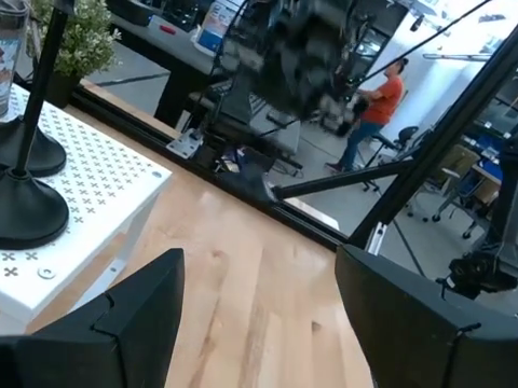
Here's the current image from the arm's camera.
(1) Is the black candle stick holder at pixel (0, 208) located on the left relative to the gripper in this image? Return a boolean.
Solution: True
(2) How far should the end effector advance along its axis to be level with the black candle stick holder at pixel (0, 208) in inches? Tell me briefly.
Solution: 3.3 inches in the pointing direction.
